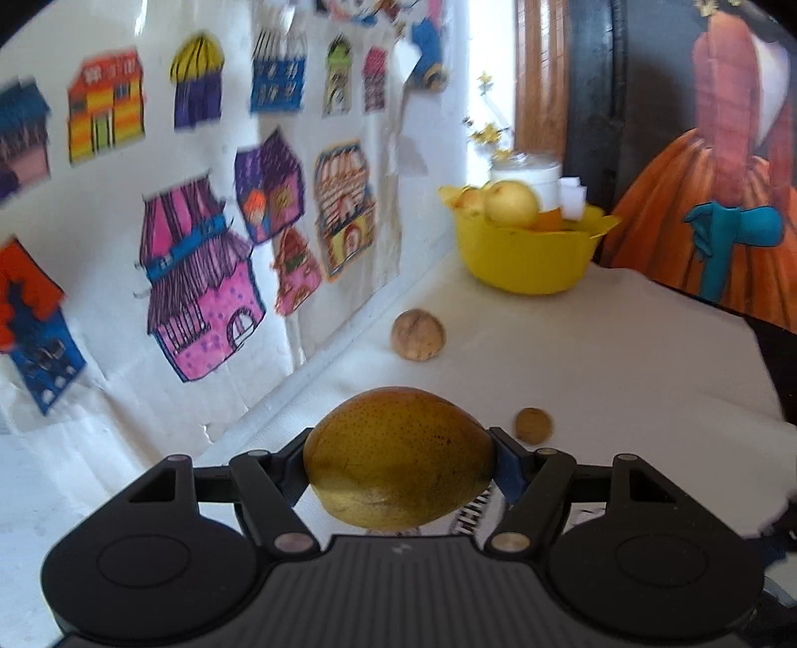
For this photo, is the yellow bowl or the yellow fruit at <510, 201> closer to the camera? The yellow fruit.
How wide is the small round tan fruit at <419, 334> where the fingers would close on it in millimetres? 47 millimetres.
How wide is the large yellow-brown speckled fruit at <397, 457>, for grasping purposes in millimetres? 55 millimetres.
Give me the depth of the small round tan fruit at <419, 334>. [millimetres] 314 millimetres.
